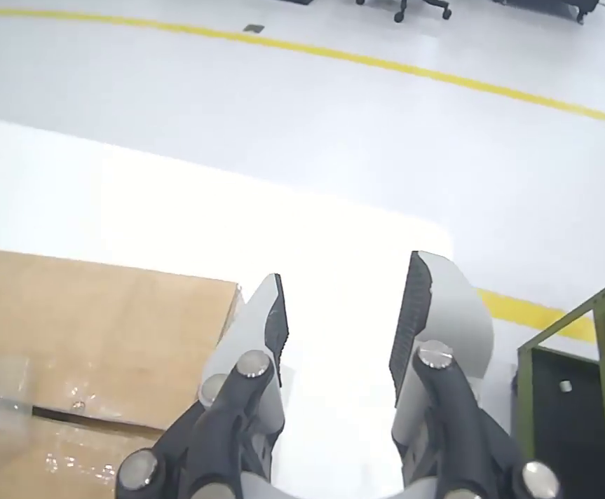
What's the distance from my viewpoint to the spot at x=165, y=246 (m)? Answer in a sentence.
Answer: The spot at x=165, y=246 sits 0.521 metres from the camera.
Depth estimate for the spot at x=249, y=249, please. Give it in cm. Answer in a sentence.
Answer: The depth of the spot at x=249, y=249 is 51.0 centimetres.
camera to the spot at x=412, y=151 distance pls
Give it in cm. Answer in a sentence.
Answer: The camera sees the spot at x=412, y=151 at a depth of 155.5 centimetres.
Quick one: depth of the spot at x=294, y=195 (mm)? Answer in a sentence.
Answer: Measured from the camera, the spot at x=294, y=195 is 568 millimetres away.
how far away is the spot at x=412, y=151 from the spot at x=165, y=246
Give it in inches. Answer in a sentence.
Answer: Measured point to point, the spot at x=165, y=246 and the spot at x=412, y=151 are 52.2 inches apart.
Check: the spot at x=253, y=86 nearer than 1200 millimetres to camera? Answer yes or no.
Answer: no
